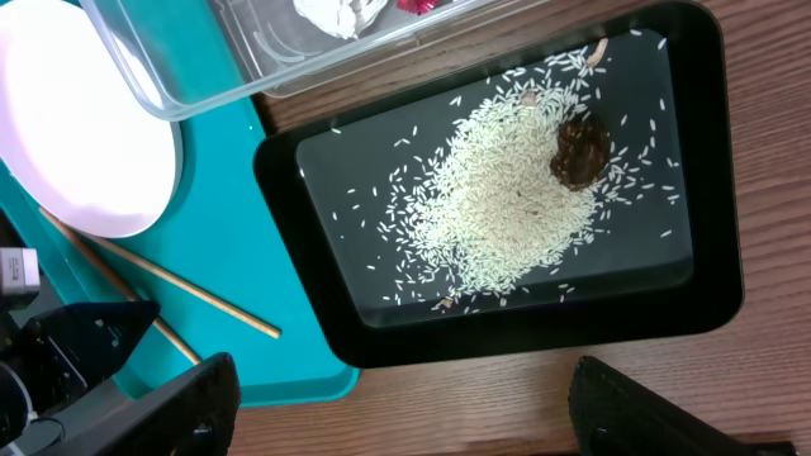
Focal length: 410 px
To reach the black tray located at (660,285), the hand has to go right.
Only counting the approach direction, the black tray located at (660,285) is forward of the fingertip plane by 16.6 centimeters.
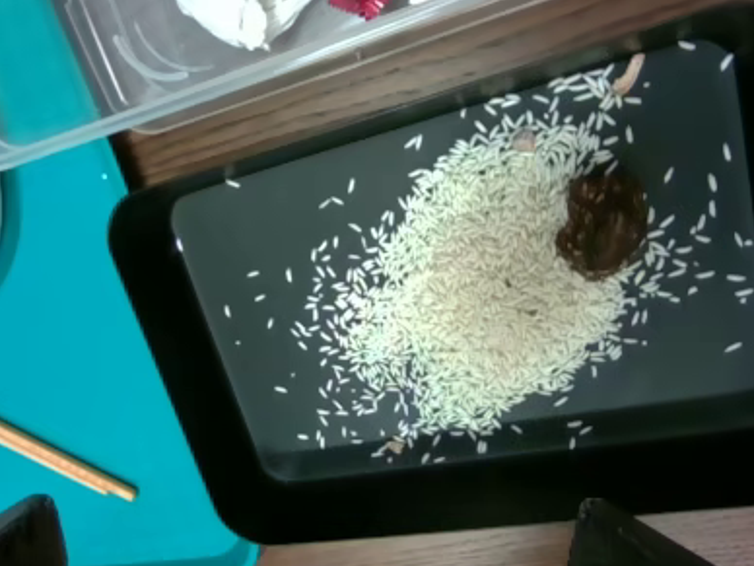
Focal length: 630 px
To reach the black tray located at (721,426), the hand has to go right.
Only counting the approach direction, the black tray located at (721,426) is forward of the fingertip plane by 16.0 centimeters.
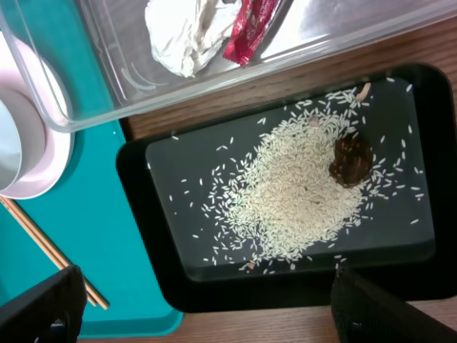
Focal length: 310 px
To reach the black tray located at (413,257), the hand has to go right.
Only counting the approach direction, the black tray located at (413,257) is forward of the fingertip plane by 15.1 centimeters.
